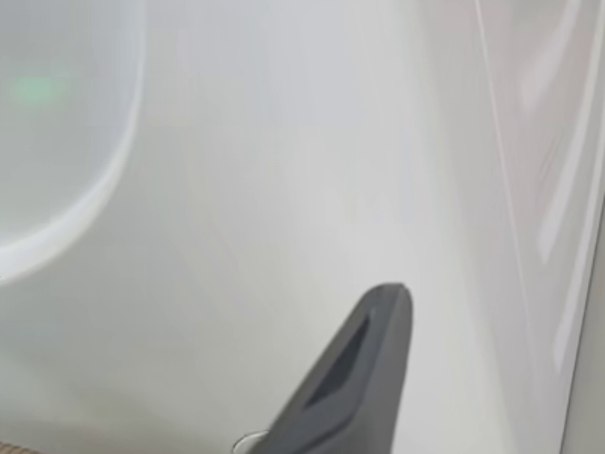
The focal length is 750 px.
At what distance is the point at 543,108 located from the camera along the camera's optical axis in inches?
12.78

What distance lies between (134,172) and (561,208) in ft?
0.733

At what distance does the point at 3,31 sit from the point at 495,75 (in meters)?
0.162

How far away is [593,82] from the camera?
48.6 cm

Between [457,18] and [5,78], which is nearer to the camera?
[457,18]

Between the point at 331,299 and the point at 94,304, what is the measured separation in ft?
0.357

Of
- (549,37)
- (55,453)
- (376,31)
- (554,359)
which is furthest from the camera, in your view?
(55,453)

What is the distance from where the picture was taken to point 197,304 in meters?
0.315

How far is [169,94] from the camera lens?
9.46 inches

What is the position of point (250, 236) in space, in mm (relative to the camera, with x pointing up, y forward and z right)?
(-3, 274, -16)

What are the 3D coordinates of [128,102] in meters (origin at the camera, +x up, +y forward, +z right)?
(0.039, 0.258, -0.052)

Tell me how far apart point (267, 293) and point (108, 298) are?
0.074 m

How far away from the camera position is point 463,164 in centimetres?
22.7

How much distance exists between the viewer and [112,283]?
1.068 ft

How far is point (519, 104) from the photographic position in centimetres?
28.4

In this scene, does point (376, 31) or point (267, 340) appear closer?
point (376, 31)

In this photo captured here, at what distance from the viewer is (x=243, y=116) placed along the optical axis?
23.5 cm

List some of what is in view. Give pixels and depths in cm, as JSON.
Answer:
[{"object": "washing machine", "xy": [247, 18], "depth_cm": 20.8}]
